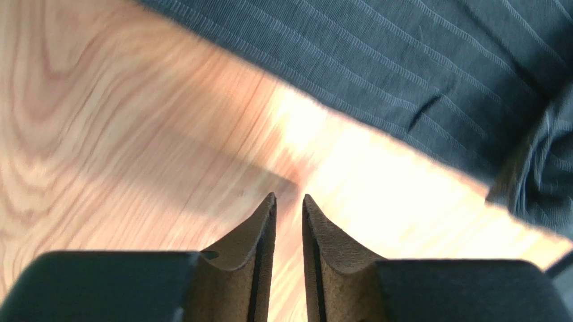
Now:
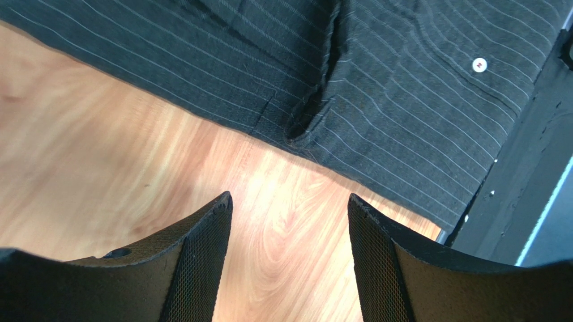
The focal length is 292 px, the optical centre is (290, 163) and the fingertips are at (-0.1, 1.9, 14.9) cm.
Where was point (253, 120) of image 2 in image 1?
[407, 119]
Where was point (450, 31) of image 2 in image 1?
out of view
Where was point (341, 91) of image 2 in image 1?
out of view
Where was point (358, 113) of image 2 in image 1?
out of view
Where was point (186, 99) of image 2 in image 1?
[317, 85]
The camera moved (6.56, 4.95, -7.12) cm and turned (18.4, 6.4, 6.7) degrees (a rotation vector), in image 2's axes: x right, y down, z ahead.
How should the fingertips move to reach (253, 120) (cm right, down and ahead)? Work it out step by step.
Same point in image 1: (407, 119)
Lens distortion: small
Without the rotation = (407, 119) rotated by (-18.4, -6.4, -6.7) degrees = (370, 202)
Parallax in x = 370 − 253 = 117 px
Pixels from centre = 370 − 290 = 80 px
Depth = (focal length × move right − pixels from centre × move ahead) / parallax = (292 × 6.56 − 80 × (-7.12)) / 117 = (1915.52 − (-569.6)) / 117 = 2485.12 / 117 = 21.2 cm
Right of the camera = (x − centre x) × depth / focal length = (253 − 290) × 21.2 / 292 = -2.7 cm
Down from the camera = (y − centre y) × depth / focal length = (120 − 163) × 21.2 / 292 = -3.1 cm
Offset = (right, down, depth) − fingertips = (-2.7, -3.1, 21.2) − (-0.1, 1.9, 14.9) = (-2.6, -5.0, 6.3) cm
Between the fingers? no
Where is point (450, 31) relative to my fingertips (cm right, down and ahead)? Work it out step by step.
Same point in image 1: out of view, so can't triangulate
Estimated depth ≈ 22.5 cm
Right of the camera ≈ 12.5 cm
Down from the camera ≈ -10.4 cm
Offset = (right, down, depth) − fingertips = (12.5, -10.4, 22.5) − (-0.1, 1.9, 14.9) = (12.6, -12.3, 7.6) cm
Between the fingers? no
